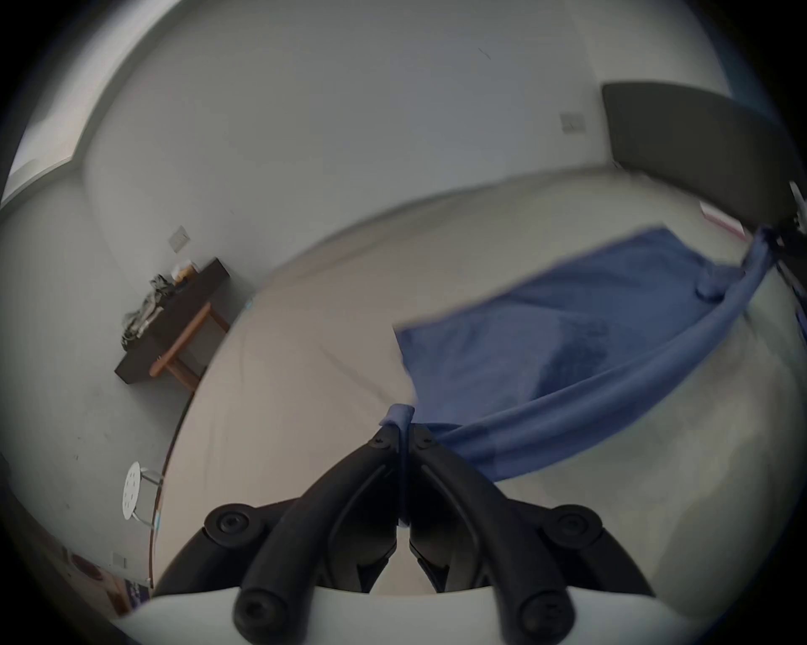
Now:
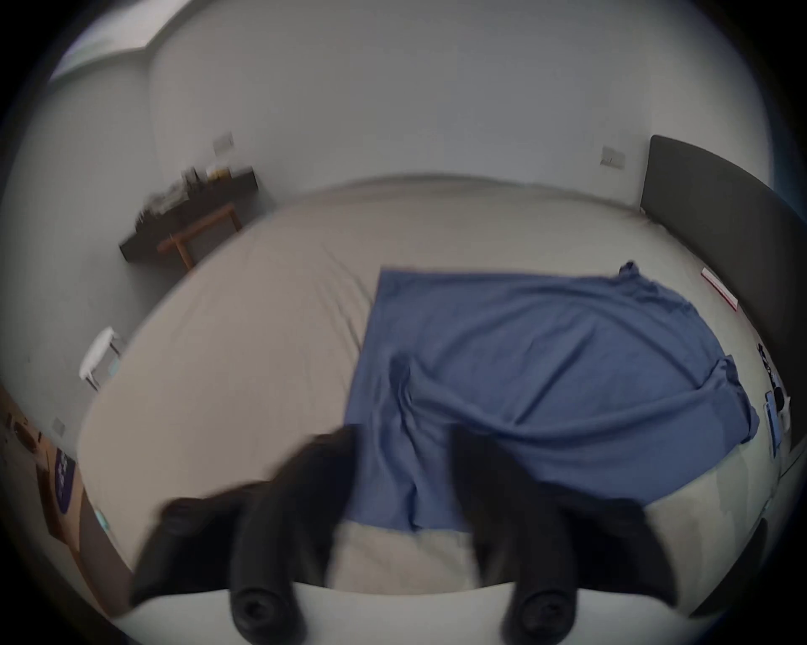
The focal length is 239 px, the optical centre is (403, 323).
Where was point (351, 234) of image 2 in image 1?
[343, 319]
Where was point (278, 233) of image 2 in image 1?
[265, 332]
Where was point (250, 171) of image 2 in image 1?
[215, 261]
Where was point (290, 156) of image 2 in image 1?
[250, 233]
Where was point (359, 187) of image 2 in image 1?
[330, 244]
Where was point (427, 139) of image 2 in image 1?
[382, 171]
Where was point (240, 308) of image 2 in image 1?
[257, 450]
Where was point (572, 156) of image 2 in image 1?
[531, 134]
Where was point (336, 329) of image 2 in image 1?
hidden
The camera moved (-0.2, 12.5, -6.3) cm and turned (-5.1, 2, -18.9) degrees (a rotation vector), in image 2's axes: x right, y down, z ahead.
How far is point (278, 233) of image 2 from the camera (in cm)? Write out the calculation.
Match in image 1: (265, 332)
Lens distortion: too large to triangulate
Depth: about 66.8 cm
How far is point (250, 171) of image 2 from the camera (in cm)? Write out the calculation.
Match in image 1: (215, 261)
Lens distortion: too large to triangulate
Depth: about 101.8 cm
